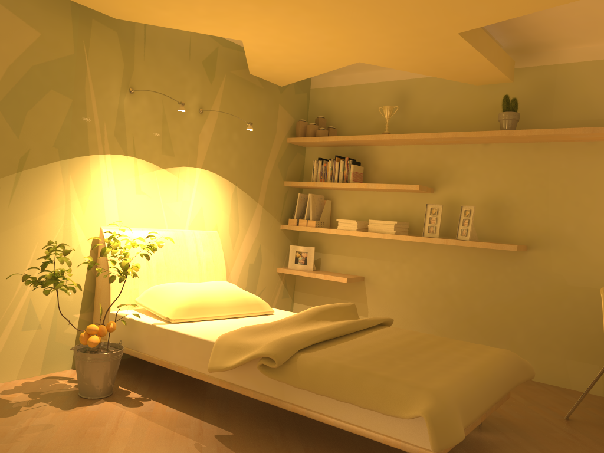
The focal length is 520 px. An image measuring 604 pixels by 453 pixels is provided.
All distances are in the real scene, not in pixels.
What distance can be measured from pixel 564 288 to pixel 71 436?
3.23 m

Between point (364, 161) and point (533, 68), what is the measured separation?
5.02 ft

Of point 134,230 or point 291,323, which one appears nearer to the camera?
point 291,323

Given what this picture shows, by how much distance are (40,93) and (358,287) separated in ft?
9.58

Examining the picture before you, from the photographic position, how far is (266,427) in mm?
2582

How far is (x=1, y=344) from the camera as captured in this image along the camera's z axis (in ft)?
9.48

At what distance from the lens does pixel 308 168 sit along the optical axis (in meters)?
5.04

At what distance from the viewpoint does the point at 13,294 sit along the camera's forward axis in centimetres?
292

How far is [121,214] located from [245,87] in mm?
1561

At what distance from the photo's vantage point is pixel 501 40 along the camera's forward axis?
3.68 meters

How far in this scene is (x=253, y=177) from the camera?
4.48m

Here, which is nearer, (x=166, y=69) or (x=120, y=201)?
(x=120, y=201)

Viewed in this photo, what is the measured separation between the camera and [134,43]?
3437 mm

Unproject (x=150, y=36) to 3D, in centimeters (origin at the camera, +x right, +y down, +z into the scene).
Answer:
(-103, -128, 353)

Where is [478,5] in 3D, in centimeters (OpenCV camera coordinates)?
(87, -109, 257)

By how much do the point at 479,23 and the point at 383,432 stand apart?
6.98 feet

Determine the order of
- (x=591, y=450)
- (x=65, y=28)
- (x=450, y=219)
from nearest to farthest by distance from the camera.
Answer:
(x=591, y=450), (x=65, y=28), (x=450, y=219)

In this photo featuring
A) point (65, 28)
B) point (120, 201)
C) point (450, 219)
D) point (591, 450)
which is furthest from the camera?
point (450, 219)

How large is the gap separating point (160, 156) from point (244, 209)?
0.97m

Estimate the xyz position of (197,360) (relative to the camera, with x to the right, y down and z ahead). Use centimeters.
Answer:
(-54, 70, 272)

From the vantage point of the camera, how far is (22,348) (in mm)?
2984

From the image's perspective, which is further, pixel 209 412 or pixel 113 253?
pixel 113 253

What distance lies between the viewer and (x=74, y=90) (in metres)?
3.13
